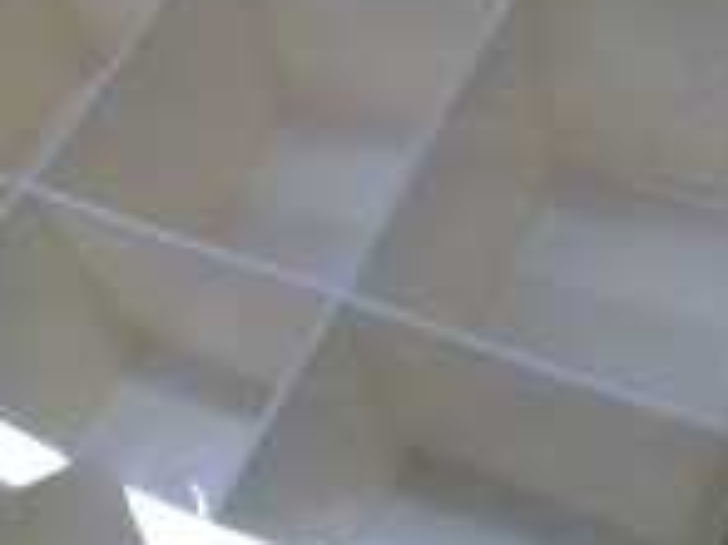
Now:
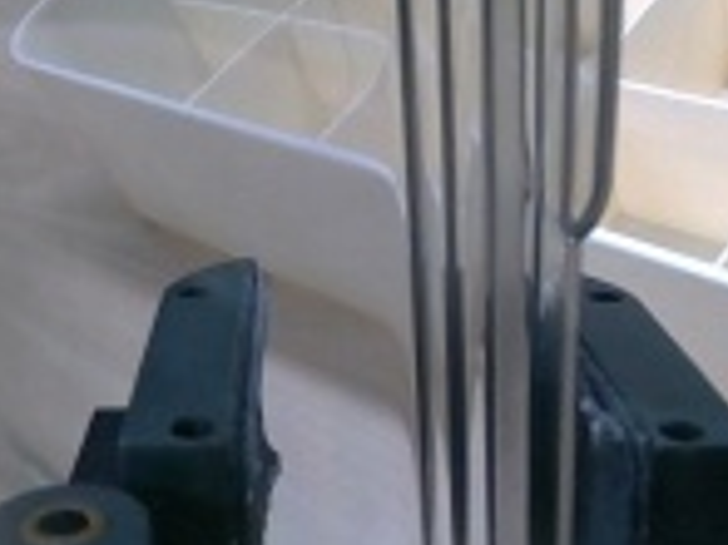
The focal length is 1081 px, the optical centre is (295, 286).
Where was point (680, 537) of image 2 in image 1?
on the gripper
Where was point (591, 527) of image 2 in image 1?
on the gripper
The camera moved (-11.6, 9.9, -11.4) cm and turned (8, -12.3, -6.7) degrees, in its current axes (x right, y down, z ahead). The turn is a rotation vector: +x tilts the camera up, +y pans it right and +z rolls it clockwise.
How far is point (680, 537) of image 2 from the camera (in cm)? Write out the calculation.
Match in image 1: it moves with the camera, so can't triangulate
Estimated depth ≈ 7.5 cm
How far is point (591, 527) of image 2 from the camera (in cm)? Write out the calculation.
Match in image 1: it moves with the camera, so can't triangulate
Estimated depth ≈ 8.1 cm
